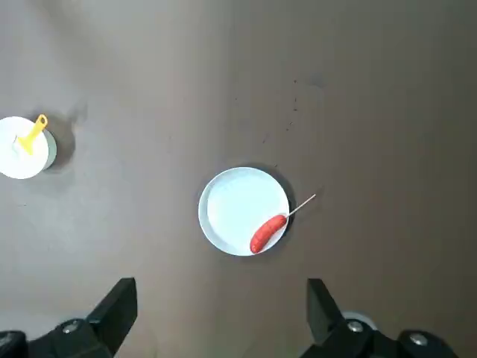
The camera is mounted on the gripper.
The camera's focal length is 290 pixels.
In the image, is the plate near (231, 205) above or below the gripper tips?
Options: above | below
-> above
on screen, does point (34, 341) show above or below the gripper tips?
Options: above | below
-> below
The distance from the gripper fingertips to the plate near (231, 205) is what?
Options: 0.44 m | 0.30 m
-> 0.44 m
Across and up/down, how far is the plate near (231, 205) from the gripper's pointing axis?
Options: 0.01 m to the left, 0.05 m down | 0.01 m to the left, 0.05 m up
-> 0.01 m to the left, 0.05 m down
